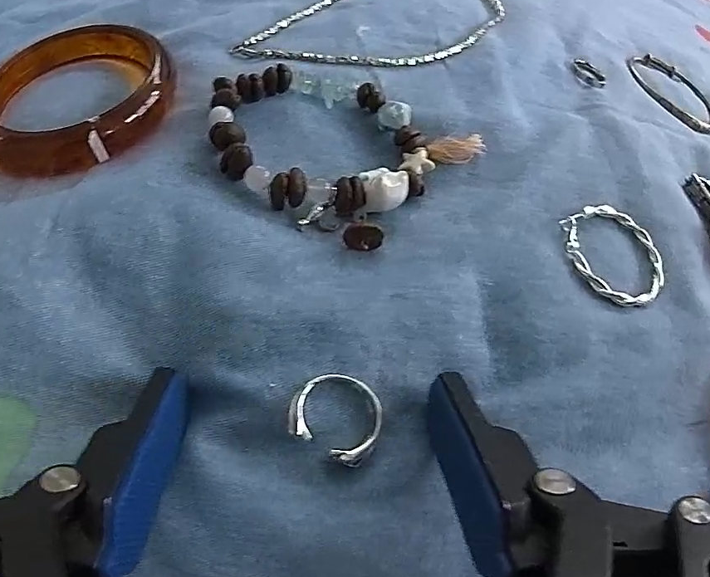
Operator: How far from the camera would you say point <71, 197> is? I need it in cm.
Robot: Approx. 12.8 cm.
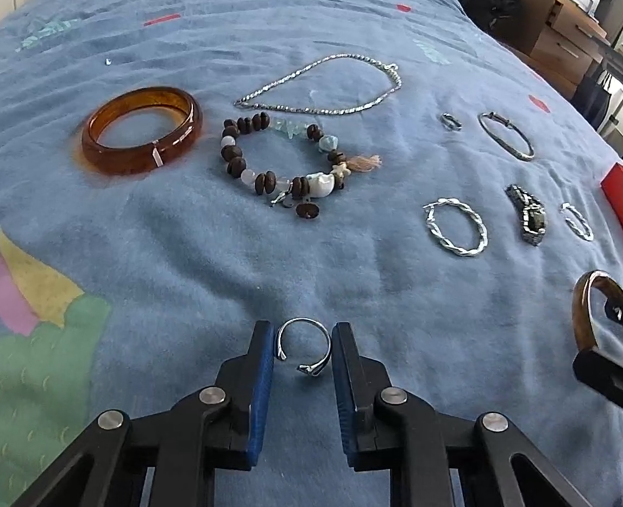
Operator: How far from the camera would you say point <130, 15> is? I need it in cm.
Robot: Approx. 29.3 cm.
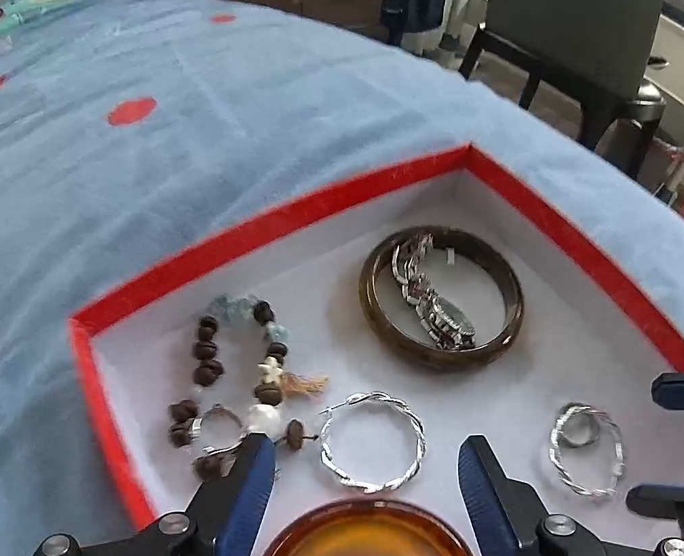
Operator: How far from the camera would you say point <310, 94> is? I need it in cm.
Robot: Approx. 30.4 cm.
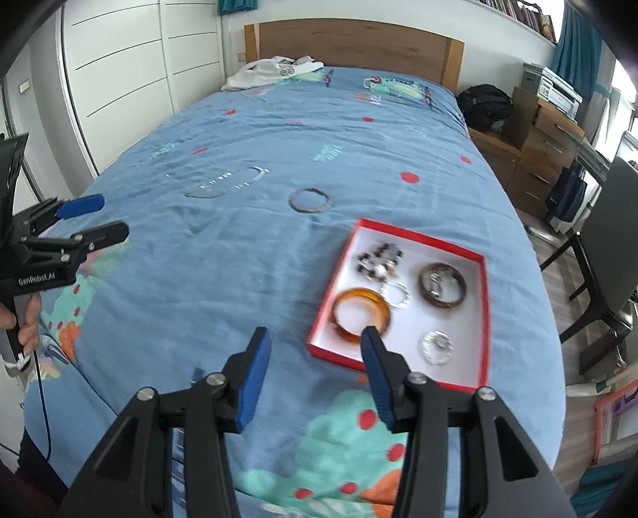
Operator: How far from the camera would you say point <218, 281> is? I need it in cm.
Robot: Approx. 32.1 cm.
